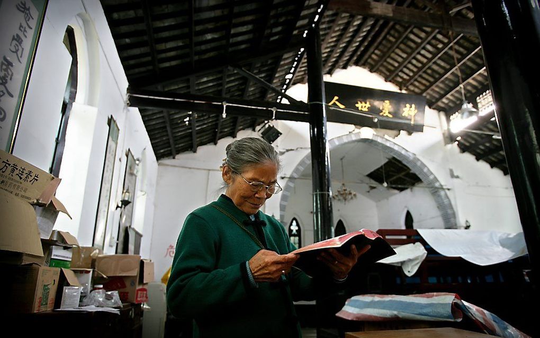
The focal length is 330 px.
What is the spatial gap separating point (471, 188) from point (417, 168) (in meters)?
1.83

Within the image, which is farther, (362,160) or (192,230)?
(362,160)

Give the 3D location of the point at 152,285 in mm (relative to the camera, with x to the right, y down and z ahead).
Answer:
(-2242, 2222, 6203)

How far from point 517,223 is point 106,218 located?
11.5 metres

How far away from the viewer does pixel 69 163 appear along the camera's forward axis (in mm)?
3592

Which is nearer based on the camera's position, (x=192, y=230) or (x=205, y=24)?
(x=192, y=230)

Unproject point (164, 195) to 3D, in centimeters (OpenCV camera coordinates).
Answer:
(-287, 73, 884)

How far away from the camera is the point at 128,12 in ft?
13.8

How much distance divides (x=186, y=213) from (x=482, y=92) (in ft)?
29.4

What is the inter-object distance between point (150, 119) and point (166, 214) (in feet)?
9.36

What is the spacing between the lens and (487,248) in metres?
5.93

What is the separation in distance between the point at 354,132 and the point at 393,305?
7.46 meters

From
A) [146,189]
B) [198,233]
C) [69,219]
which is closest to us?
[198,233]

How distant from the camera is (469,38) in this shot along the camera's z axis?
27.1 feet

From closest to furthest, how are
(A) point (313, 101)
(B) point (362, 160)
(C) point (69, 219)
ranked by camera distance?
1. (C) point (69, 219)
2. (A) point (313, 101)
3. (B) point (362, 160)

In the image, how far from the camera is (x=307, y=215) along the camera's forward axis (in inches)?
523

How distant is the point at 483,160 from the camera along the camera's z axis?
34.9ft

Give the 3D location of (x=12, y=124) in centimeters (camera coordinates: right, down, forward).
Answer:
(-163, -28, 207)

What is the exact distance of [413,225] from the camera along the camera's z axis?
12086 mm

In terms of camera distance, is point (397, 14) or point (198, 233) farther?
point (397, 14)

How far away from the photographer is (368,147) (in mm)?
10953

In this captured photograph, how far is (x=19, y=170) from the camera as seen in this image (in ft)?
5.83

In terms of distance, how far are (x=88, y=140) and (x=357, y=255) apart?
3.51 m
